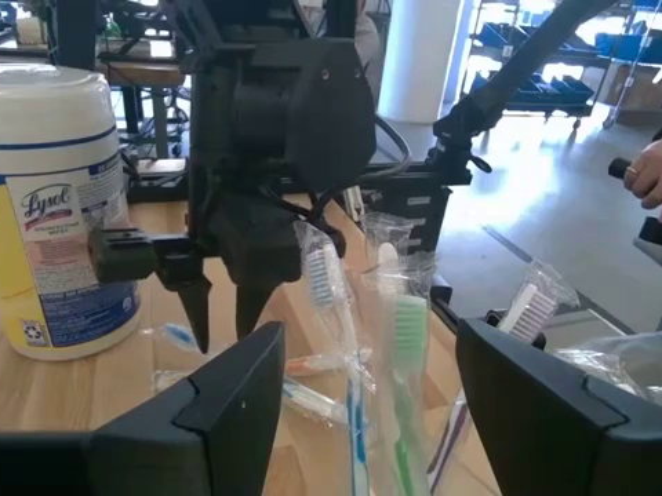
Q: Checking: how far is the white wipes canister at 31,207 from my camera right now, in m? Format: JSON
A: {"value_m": 0.295}
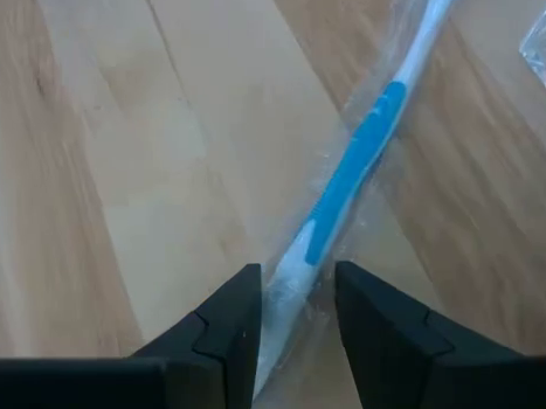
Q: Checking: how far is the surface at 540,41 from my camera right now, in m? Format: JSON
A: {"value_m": 0.114}
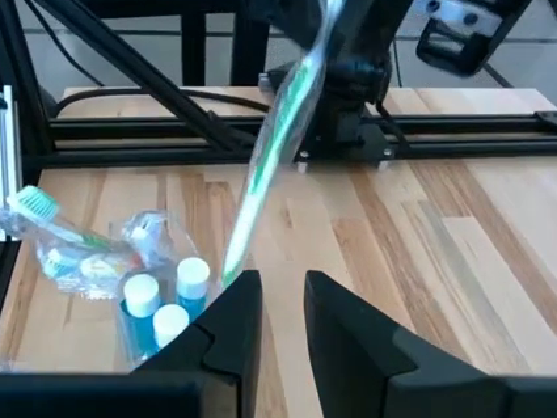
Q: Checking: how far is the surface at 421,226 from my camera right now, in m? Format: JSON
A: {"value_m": 0.493}
